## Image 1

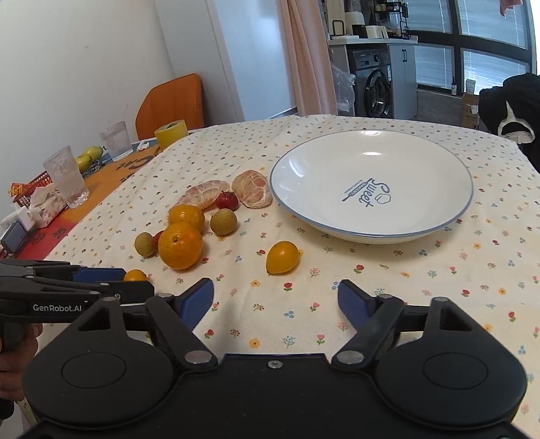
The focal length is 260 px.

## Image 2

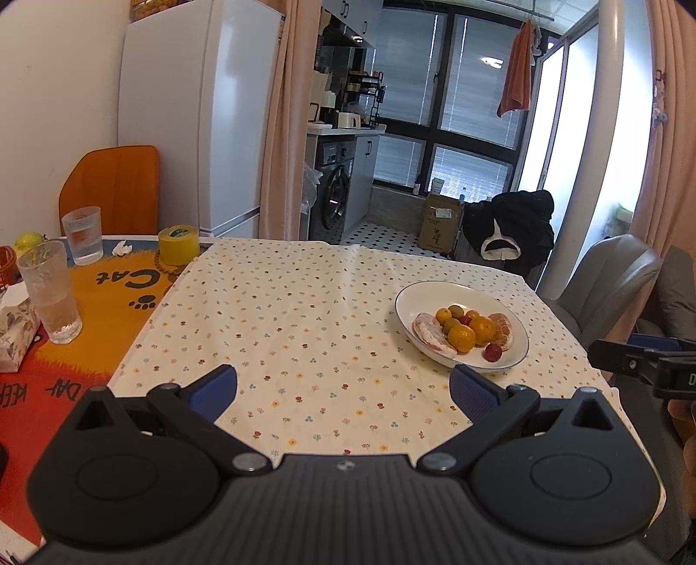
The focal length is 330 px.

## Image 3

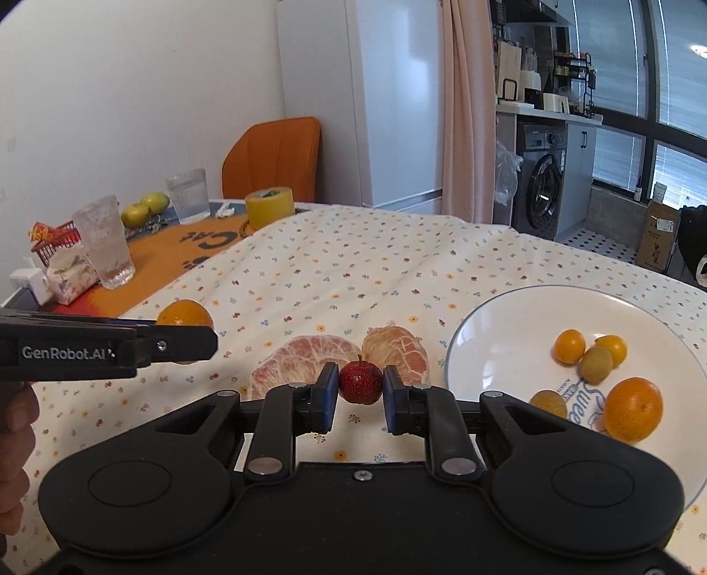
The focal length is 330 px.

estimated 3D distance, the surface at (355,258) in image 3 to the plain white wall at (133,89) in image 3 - 45 inches
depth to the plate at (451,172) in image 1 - 9 inches
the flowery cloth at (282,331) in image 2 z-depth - 17 inches
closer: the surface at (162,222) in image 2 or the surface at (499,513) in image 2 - the surface at (499,513) in image 2
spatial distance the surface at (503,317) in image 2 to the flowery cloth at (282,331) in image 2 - 13 inches
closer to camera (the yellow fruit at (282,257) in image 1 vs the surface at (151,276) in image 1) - the yellow fruit at (282,257) in image 1
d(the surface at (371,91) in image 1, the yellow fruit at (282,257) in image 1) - 70 inches
